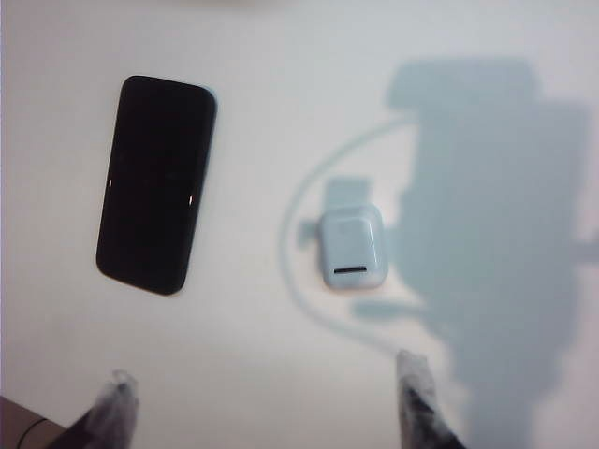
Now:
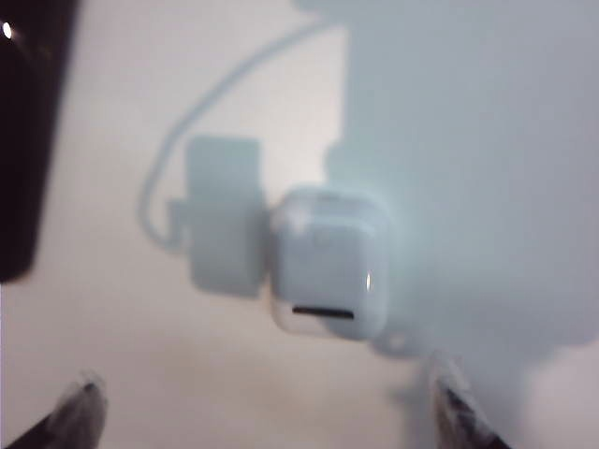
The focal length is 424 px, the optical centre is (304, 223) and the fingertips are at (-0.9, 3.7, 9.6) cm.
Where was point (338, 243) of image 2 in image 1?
[352, 229]
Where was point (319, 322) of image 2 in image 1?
[348, 276]
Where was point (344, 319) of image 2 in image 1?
[362, 271]
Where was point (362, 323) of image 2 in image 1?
[371, 272]
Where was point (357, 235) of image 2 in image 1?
[361, 223]
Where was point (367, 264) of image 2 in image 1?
[369, 239]
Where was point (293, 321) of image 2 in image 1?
[335, 278]
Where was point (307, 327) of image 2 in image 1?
[342, 281]
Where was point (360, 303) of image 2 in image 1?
[369, 261]
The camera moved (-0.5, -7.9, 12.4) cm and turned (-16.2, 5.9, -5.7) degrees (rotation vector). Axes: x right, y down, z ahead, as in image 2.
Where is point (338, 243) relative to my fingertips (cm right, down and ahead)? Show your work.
Match in image 1: (352, 229)
Lens distortion: small
Without the rotation = (352, 229) rotated by (16.2, -5.9, 5.7) degrees = (314, 110)
Parallax in y = 110 - 243 = -133 px
Pixels from centre = 110 - 223 = -113 px
Depth = (focal length × move down - pixels from centre × move ahead) / parallax = (424 × (-7.9) - (-113) × 12.4) / (-133) = (-3349.6 - (-1401.2)) / (-133) = -1948.4 / (-133) = 14.6 cm
Right of the camera = (x - centre x) × depth / focal length = (338 - 304) × 14.6 / 424 = 1.2 cm
Down from the camera = (y - centre y) × depth / focal length = (243 - 223) × 14.6 / 424 = 0.7 cm
From the fingertips = (right, down, depth) - fingertips = (1.2, 0.7, 14.6) - (-0.9, 3.7, 9.6) = (2.1, -3.0, 5.0) cm
Between the fingers? no
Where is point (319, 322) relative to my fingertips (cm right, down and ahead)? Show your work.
Match in image 1: (348, 276)
Lens distortion: small
Without the rotation = (348, 276) rotated by (16.2, -5.9, 5.7) degrees = (305, 157)
Parallax in y = 157 - 322 = -165 px
Pixels from centre = 157 - 223 = -66 px
Depth = (focal length × move down - pixels from centre × move ahead) / parallax = (424 × (-7.9) - (-66) × 12.4) / (-165) = (-3349.6 - (-818.4)) / (-165) = -2531.2 / (-165) = 15.3 cm
Right of the camera = (x - centre x) × depth / focal length = (319 - 304) × 15.3 / 424 = 0.5 cm
Down from the camera = (y - centre y) × depth / focal length = (322 - 223) × 15.3 / 424 = 3.6 cm
From the fingertips = (right, down, depth) - fingertips = (0.5, 3.6, 15.3) - (-0.9, 3.7, 9.6) = (1.4, -0.1, 5.7) cm
Between the fingers? no
